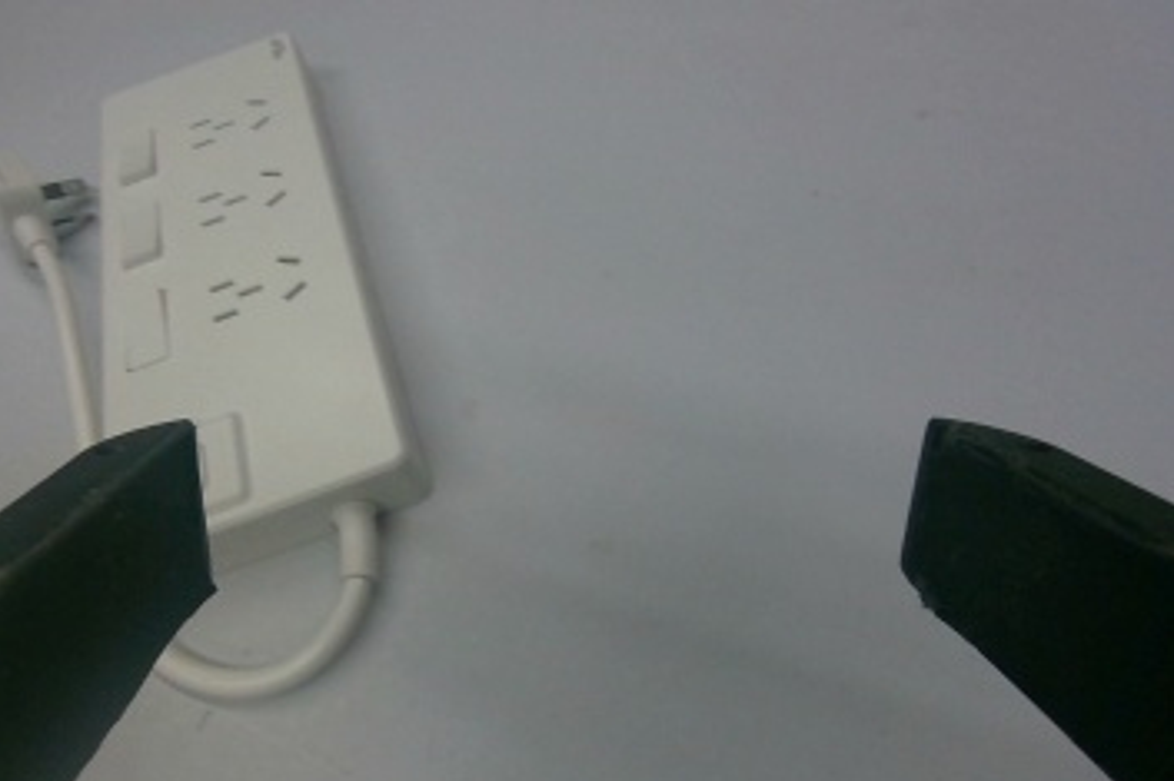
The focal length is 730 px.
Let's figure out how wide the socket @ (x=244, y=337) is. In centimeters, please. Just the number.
8.6
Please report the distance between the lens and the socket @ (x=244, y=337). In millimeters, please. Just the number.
221
